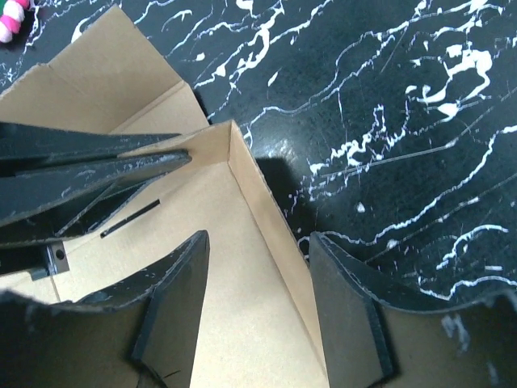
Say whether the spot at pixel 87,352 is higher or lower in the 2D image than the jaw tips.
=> In the 2D image, the spot at pixel 87,352 appears lower than the jaw tips.
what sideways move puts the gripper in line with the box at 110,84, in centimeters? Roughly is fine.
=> 10 centimeters to the left or so.
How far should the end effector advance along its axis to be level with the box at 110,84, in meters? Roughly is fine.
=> Approximately 0.11 meters.
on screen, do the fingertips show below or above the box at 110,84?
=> The fingertips appear below the box at 110,84 in the photo.
